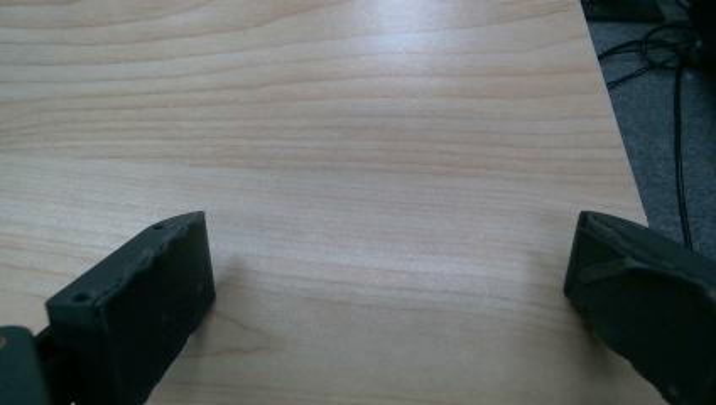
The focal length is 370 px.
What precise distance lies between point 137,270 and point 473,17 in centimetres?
14.6

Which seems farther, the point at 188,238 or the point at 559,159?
the point at 559,159

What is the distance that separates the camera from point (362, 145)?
118 millimetres

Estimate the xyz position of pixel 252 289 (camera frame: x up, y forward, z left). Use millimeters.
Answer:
(-23, 97, 28)

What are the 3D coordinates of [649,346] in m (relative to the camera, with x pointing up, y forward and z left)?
(-0.025, 0.064, -0.051)

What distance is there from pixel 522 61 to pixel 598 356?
0.101m

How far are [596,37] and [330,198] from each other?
1469mm

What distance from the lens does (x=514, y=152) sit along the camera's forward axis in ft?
0.384

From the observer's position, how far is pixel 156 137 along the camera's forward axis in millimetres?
119

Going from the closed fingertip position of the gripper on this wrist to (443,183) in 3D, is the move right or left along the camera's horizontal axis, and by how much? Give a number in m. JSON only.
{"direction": "right", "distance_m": 0.017}

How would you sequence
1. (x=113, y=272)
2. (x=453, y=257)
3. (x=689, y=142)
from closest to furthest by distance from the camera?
(x=113, y=272)
(x=453, y=257)
(x=689, y=142)

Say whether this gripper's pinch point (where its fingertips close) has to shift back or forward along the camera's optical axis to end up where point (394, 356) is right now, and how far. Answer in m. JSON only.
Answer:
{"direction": "back", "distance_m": 0.022}

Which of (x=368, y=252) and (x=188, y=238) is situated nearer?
(x=188, y=238)

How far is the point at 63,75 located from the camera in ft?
0.432

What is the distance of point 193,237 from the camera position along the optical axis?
0.252 feet

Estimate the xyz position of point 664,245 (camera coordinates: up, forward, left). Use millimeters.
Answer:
(-8, 67, -57)

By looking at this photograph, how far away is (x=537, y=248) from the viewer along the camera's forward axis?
0.103 meters

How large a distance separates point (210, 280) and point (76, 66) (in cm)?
10.4

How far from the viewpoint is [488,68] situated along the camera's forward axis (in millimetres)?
133

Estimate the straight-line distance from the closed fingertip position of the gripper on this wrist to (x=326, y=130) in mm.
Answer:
36

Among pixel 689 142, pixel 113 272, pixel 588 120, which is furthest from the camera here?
pixel 689 142

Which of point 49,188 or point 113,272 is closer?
point 113,272

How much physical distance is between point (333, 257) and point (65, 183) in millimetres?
86

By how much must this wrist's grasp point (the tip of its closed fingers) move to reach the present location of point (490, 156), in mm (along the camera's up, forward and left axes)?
(21, 4, -33)

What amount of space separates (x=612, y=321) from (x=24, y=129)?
17.5 centimetres

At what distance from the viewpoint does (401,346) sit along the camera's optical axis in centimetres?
9.1

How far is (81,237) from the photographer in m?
0.104
